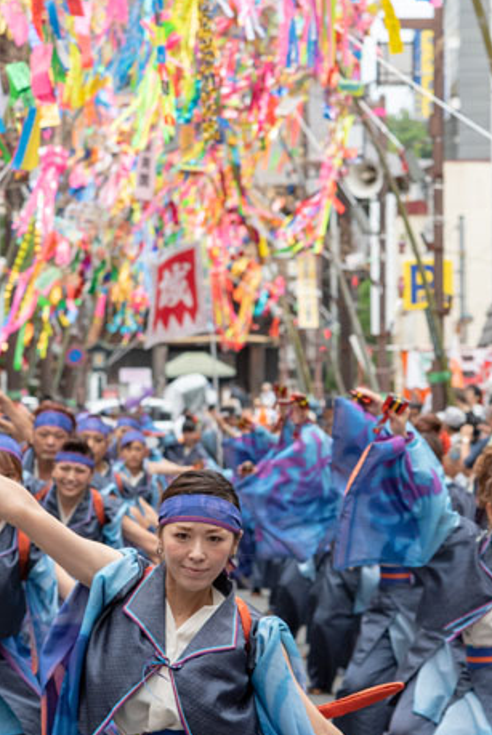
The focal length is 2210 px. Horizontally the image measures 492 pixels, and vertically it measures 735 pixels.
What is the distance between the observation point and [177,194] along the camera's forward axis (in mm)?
27939

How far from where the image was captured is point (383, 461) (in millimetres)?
9100

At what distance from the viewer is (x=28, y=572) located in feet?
26.9

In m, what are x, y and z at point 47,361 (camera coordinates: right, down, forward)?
(-3.88, -0.12, 43.33)

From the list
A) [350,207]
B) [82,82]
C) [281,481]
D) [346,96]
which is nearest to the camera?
[281,481]

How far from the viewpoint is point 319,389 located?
167 ft

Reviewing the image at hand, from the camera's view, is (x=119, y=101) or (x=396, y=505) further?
(x=119, y=101)

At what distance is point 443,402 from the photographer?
27943 millimetres

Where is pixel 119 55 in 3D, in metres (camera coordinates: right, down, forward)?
(-1.08, -2.68, 19.06)

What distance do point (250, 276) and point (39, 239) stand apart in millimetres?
8231

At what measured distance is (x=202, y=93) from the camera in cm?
1960

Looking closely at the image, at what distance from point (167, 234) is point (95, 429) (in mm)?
14264

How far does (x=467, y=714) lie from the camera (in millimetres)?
7987

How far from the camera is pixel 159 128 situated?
2384 cm

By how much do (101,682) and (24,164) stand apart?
1331 cm

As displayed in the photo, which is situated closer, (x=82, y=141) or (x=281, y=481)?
(x=281, y=481)

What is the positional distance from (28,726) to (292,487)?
6021 millimetres

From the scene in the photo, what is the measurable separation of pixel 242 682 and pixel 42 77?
39.4 ft

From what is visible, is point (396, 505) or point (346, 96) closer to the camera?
point (396, 505)

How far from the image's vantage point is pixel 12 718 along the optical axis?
8158mm

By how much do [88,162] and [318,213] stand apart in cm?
321

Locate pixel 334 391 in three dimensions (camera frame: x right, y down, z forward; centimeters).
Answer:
(220, 60, 5520)

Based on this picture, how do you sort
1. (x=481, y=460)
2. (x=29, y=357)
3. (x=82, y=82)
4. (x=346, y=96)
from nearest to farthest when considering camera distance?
(x=481, y=460) < (x=82, y=82) < (x=346, y=96) < (x=29, y=357)
